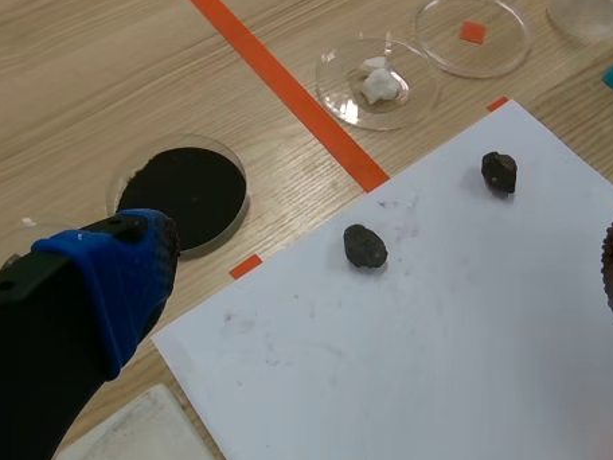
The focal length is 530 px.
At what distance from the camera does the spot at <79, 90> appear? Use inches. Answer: 15.8 in
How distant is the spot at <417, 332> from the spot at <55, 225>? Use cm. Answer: 23.6 cm
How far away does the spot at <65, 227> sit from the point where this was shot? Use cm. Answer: 34.5 cm
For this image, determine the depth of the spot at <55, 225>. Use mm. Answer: 347 mm
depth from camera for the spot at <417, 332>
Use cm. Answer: 30.1 cm
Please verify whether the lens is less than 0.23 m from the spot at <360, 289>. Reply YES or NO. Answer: NO
